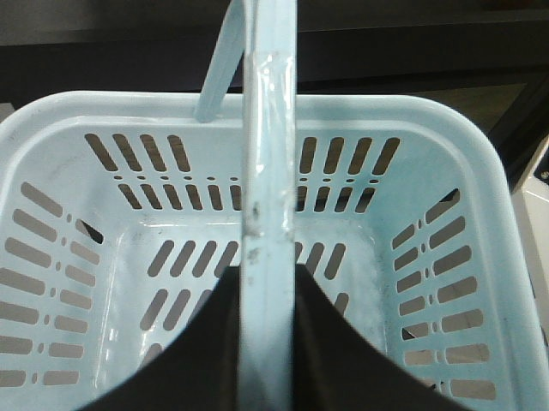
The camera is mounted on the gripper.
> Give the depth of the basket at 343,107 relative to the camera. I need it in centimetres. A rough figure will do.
23
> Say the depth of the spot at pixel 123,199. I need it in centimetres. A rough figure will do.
32
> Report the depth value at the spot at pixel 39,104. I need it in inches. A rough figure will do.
9
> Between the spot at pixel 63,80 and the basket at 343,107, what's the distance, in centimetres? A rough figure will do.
49
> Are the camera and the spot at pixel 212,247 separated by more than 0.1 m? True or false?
true
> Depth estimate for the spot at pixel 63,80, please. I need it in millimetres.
589
